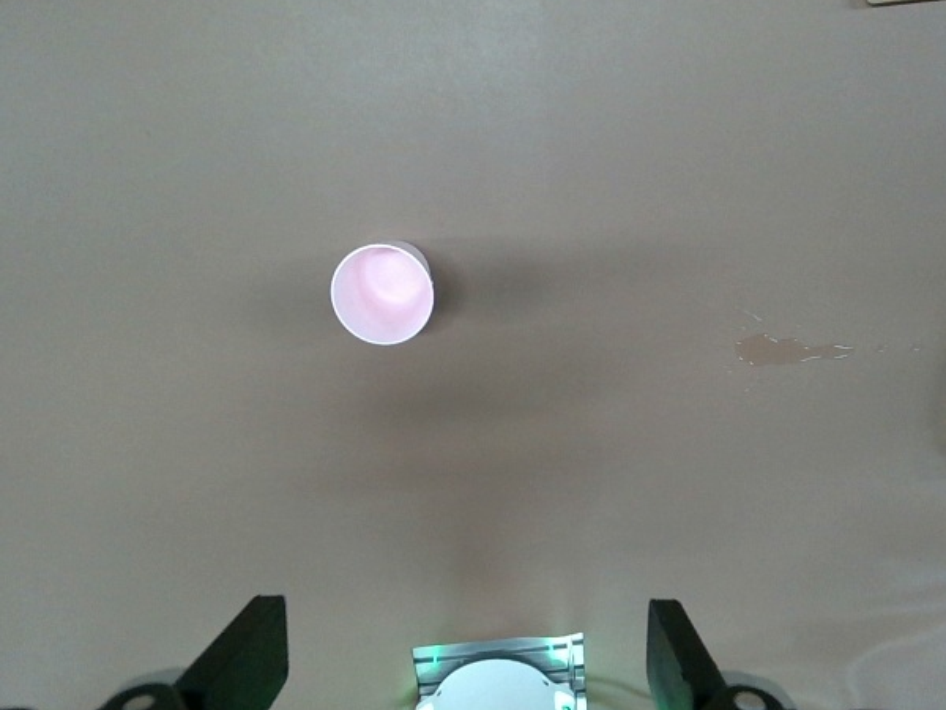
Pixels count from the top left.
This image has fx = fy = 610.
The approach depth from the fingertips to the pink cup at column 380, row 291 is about 15 in.
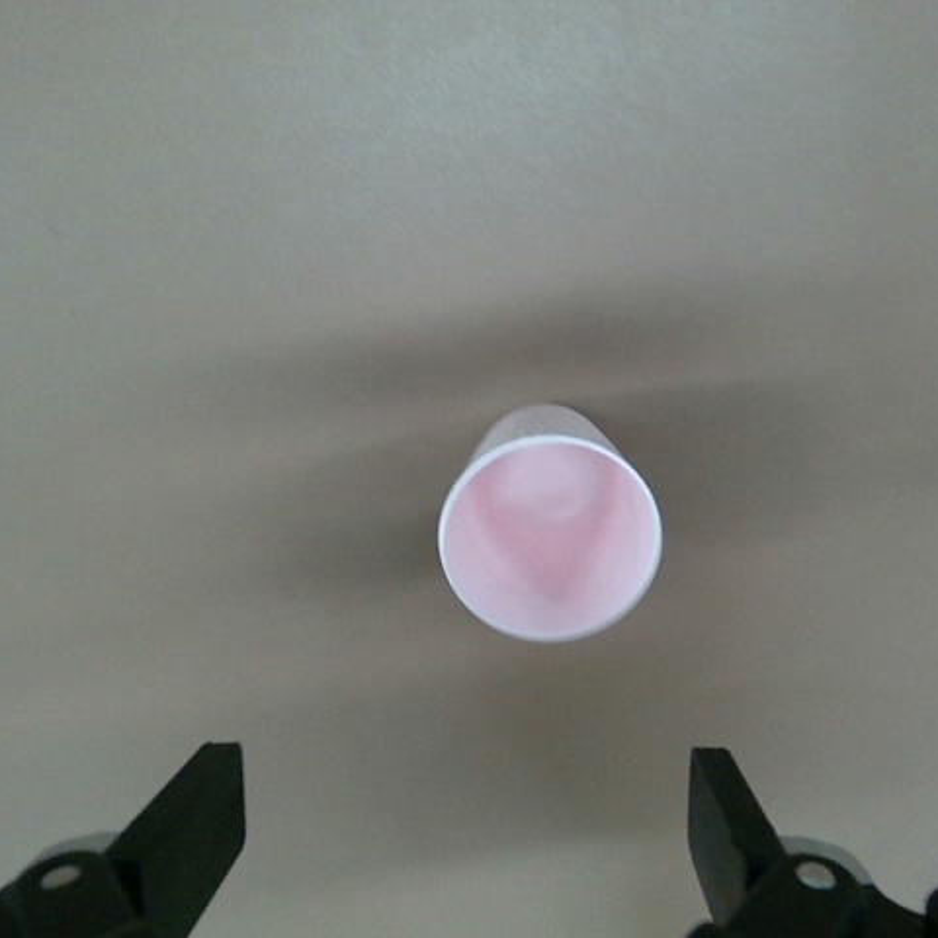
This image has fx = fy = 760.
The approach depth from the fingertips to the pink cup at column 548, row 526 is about 7 in.
